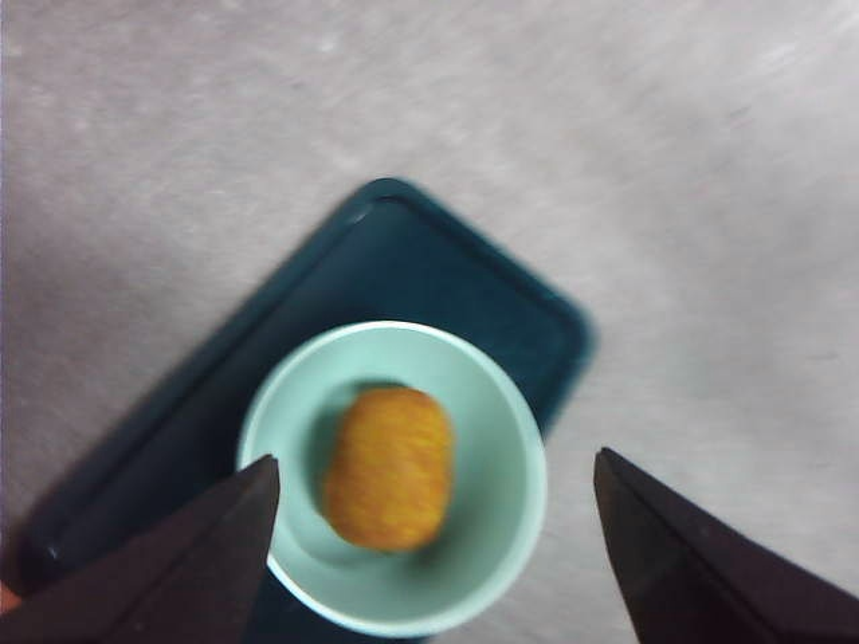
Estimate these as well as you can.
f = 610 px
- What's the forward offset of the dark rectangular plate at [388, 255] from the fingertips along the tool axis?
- about 22.9 centimetres
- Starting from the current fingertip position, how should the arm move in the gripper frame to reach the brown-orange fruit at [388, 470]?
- left 2.3 centimetres / down 7.9 centimetres / forward 11.6 centimetres
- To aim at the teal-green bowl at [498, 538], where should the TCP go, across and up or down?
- right 2.4 centimetres / down 10.5 centimetres
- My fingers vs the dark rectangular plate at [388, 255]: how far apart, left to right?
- left 3.0 centimetres
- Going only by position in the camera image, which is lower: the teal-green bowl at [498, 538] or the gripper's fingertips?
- the teal-green bowl at [498, 538]
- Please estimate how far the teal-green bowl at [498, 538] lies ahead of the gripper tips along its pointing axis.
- about 10.5 centimetres
